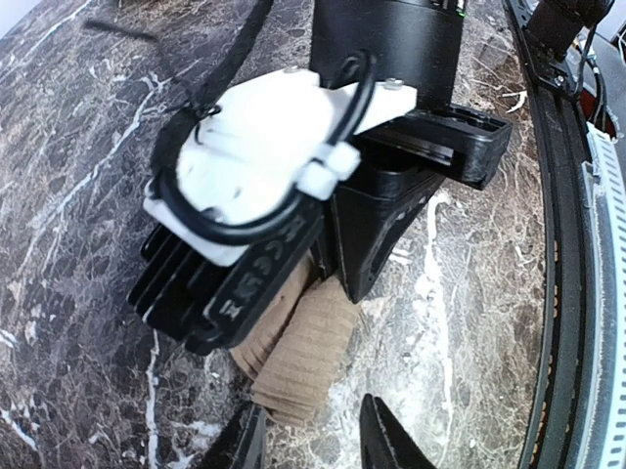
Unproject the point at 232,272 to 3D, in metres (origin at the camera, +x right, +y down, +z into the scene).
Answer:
(-0.016, 0.008, 0.071)

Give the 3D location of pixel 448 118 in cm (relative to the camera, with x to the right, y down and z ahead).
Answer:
(4.5, -3.7, 9.4)

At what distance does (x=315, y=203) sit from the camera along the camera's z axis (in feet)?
0.27

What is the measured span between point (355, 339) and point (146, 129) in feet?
0.69

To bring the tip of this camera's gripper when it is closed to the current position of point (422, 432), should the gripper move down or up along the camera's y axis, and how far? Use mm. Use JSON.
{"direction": "down", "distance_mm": 60}

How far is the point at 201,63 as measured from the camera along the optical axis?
0.843ft

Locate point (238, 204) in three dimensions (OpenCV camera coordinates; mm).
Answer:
(-14, -7, 71)

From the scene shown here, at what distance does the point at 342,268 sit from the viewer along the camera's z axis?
0.14 m

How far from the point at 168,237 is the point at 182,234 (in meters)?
0.01

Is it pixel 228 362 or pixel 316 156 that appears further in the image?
pixel 228 362

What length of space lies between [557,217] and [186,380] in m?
0.29

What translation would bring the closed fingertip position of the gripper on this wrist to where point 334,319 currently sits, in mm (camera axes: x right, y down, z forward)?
(12, -12, 65)

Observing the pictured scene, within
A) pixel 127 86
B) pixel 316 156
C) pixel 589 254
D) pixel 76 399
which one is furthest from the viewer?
pixel 127 86

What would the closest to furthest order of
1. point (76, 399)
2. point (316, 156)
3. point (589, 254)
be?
point (316, 156) < point (76, 399) < point (589, 254)

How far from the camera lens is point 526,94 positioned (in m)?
0.27

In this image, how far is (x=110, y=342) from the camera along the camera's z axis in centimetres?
17.0

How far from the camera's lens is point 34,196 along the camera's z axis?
0.20m

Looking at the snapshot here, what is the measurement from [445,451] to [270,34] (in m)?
0.36

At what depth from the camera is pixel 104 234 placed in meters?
0.19

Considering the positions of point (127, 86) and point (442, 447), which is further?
point (127, 86)

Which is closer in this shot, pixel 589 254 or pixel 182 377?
pixel 182 377

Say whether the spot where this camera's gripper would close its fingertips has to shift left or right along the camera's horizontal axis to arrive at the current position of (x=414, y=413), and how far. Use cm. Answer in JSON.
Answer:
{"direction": "right", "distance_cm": 5.9}

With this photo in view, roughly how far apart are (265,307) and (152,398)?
13.0 centimetres

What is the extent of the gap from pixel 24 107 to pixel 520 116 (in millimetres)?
485

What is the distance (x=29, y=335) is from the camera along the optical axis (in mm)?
164

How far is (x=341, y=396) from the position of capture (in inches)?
6.61

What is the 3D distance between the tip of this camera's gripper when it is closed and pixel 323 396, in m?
0.06
